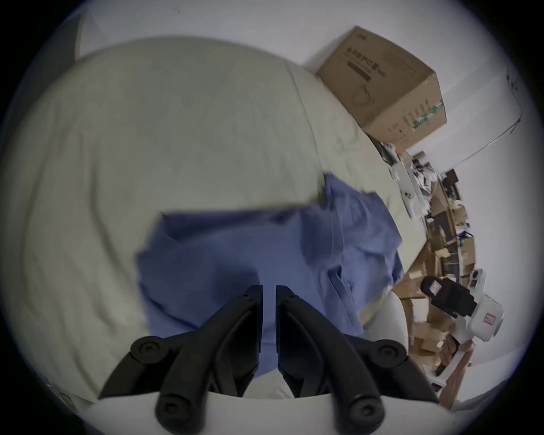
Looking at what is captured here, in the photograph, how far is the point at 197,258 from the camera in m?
0.12

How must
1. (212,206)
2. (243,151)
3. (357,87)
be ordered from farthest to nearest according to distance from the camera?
(357,87)
(243,151)
(212,206)

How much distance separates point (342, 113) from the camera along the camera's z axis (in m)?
0.48

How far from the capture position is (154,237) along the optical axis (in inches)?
4.57

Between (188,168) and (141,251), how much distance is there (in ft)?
0.32

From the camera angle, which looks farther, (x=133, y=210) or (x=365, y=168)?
(x=365, y=168)

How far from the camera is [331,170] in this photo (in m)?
0.28

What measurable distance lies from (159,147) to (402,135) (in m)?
1.06

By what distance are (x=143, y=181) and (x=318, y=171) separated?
247mm

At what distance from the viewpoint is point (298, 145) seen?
256 millimetres

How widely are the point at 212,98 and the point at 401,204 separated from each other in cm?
65.4

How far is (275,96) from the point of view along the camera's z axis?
29.1 cm

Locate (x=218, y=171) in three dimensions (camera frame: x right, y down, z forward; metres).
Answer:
(-0.060, -0.052, 0.168)

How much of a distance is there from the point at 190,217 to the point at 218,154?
0.282 ft

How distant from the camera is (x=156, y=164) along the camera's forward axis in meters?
0.14

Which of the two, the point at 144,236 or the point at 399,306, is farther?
the point at 399,306

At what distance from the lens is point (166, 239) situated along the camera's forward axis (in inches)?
4.68

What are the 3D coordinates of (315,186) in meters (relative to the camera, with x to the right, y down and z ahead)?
(0.065, -0.048, 0.236)

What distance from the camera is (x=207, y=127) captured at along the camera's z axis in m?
0.18

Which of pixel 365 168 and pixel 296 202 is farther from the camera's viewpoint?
pixel 365 168

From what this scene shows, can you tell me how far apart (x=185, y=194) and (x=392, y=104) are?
2.654 feet

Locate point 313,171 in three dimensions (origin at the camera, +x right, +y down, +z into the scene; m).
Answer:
(0.067, -0.076, 0.248)

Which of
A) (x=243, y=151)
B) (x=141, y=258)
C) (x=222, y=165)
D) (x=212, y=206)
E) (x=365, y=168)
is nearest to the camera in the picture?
(x=141, y=258)
